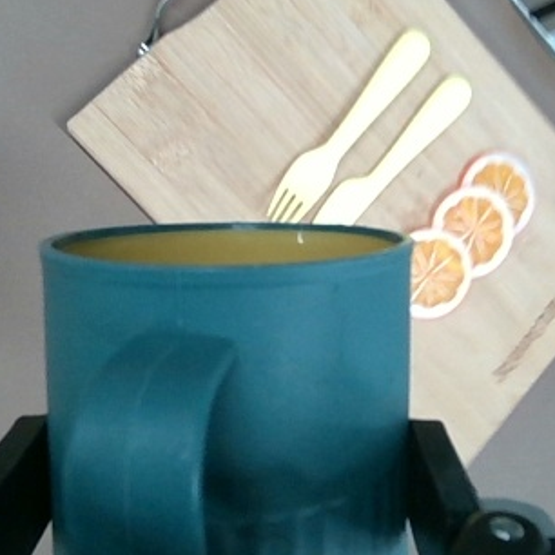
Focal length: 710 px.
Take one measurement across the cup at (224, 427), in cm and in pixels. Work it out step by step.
Actual span ~ 6.6 cm
Opposite edges: (49, 427), (405, 427)
Span in pixels = 405 - 49 = 356 px
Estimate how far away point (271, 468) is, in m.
0.11
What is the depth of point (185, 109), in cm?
41.5
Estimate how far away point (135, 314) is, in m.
0.11
